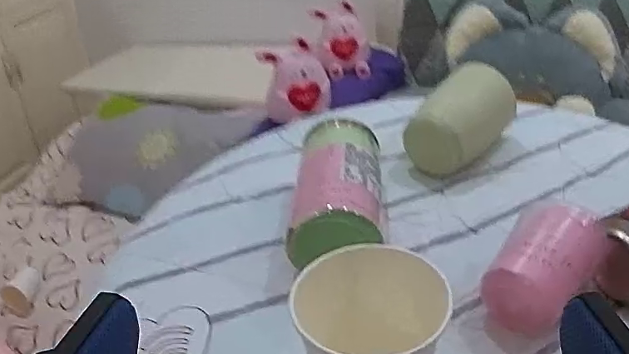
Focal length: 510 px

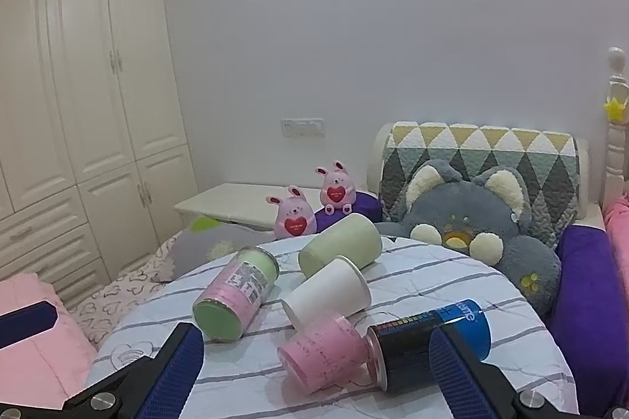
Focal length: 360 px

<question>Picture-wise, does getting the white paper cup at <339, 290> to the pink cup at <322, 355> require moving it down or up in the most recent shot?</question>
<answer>Down.</answer>
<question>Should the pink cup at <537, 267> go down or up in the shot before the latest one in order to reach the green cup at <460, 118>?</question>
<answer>Up.</answer>
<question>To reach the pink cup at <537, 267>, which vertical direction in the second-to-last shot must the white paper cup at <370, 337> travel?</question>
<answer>Up.</answer>
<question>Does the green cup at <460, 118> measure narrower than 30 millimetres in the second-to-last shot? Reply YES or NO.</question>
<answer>NO.</answer>
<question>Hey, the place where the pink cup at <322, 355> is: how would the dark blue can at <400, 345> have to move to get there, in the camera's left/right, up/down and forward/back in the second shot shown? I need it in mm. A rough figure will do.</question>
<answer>66 millimetres to the left, 13 millimetres down and 17 millimetres forward.</answer>
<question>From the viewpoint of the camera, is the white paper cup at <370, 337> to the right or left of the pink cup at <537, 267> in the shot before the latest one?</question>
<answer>Left.</answer>
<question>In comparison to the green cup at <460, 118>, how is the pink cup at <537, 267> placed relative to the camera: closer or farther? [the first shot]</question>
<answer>Closer.</answer>
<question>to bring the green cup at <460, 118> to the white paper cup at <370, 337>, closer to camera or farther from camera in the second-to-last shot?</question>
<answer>Closer.</answer>
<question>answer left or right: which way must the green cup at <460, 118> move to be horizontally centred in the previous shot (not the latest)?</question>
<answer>Left.</answer>
